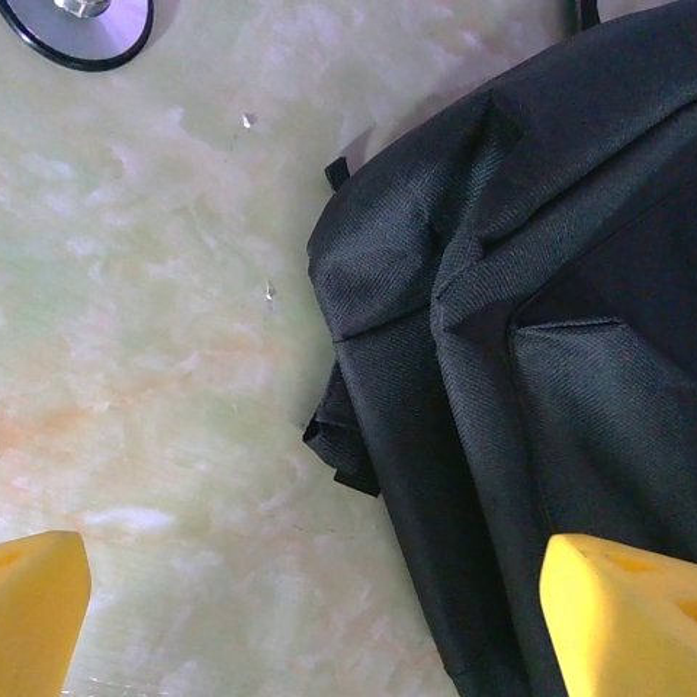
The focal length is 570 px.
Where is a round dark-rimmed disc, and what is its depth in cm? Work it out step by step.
Position in the image: (96, 44)
Edges: (19, 35), (148, 35)
Size in the image = 148 - 19 = 129 px
True size ≈ 3.7 cm
Depth = focal length * true size / size in the image = 570 * 3.7 / 129 = 16.3 cm
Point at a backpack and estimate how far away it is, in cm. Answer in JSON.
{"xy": [542, 275], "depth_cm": 18.0}
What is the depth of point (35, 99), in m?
0.162
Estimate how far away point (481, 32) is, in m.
0.264
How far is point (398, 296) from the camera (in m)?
0.185
